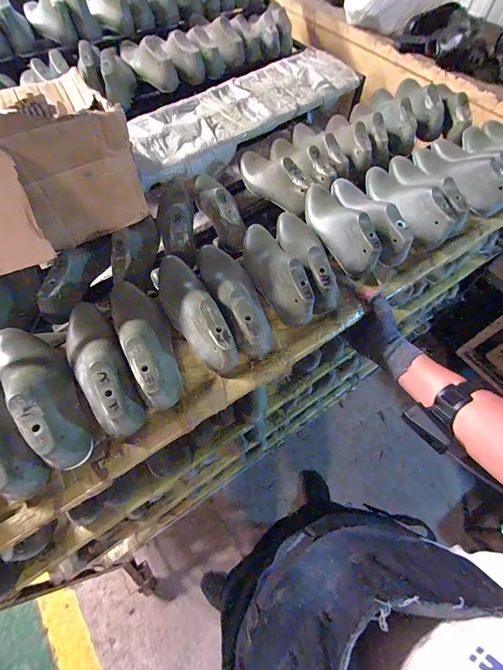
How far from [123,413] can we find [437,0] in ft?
5.891

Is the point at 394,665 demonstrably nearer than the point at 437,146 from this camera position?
Yes

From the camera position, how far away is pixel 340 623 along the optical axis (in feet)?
0.843

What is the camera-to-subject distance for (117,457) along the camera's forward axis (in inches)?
16.03

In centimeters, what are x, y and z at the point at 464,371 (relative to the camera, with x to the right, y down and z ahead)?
(93.0, 15.9, 137.8)

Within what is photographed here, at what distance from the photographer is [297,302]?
0.485m

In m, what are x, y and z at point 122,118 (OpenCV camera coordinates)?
(-0.191, -0.321, 0.467)

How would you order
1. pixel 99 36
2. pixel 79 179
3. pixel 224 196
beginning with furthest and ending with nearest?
1. pixel 99 36
2. pixel 224 196
3. pixel 79 179

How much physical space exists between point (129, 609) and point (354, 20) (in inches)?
93.35

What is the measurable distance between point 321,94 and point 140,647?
1862mm

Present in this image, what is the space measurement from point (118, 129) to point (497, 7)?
6.480 ft

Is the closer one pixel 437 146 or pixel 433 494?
pixel 437 146

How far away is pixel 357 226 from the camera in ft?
1.804

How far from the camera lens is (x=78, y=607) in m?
1.128

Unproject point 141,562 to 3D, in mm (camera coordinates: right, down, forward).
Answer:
(-403, 833, 1152)

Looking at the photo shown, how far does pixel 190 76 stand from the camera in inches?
38.13

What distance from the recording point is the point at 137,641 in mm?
1085

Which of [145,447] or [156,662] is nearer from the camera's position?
[145,447]

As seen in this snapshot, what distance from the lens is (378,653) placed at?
0.223 m

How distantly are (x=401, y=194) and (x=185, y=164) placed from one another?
19.38 inches

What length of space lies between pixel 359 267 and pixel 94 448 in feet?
1.677

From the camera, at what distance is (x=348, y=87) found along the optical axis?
0.942 meters

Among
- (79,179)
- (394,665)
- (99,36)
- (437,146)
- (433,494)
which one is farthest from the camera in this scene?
(433,494)
